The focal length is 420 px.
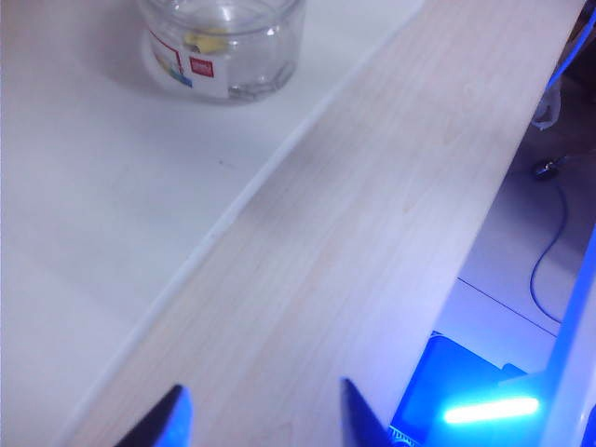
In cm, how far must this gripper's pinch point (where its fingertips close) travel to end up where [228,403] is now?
19.6

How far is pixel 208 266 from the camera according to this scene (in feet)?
0.985

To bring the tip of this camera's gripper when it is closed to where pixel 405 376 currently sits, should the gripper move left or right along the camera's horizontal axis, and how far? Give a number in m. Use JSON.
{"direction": "right", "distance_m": 0.077}

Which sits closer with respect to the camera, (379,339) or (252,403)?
(252,403)

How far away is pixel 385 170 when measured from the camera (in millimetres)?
345

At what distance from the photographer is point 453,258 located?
1.068ft

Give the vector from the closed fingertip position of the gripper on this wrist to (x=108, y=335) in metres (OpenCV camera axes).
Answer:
(-0.094, 0.020, 0.127)

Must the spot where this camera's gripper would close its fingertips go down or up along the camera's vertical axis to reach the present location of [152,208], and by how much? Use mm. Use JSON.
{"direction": "up", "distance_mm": 48}

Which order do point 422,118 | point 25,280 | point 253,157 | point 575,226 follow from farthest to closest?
point 575,226 → point 422,118 → point 253,157 → point 25,280

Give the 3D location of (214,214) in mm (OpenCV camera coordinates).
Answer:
(-54, -6, 251)

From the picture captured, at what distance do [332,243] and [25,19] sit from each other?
260 millimetres

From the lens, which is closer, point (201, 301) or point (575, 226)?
point (201, 301)

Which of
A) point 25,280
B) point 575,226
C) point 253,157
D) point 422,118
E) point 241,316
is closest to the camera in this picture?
point 25,280

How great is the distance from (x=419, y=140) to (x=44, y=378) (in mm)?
309

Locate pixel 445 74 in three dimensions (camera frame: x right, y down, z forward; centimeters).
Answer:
(12.7, -13.7, 38.7)

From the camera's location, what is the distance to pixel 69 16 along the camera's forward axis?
286 millimetres

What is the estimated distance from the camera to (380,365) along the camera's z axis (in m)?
0.290

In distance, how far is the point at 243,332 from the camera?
0.287 meters

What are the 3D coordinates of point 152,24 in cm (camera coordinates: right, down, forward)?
(-8.8, -11.5, 24.4)

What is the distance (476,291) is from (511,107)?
2.872ft

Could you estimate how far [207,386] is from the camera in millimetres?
273

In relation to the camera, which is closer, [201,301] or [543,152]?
[201,301]

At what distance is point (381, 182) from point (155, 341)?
20.4 centimetres

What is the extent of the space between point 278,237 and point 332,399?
0.383 ft

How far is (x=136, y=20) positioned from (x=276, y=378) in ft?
0.853

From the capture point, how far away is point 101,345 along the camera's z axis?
8.64 inches

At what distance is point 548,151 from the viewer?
4.443 ft
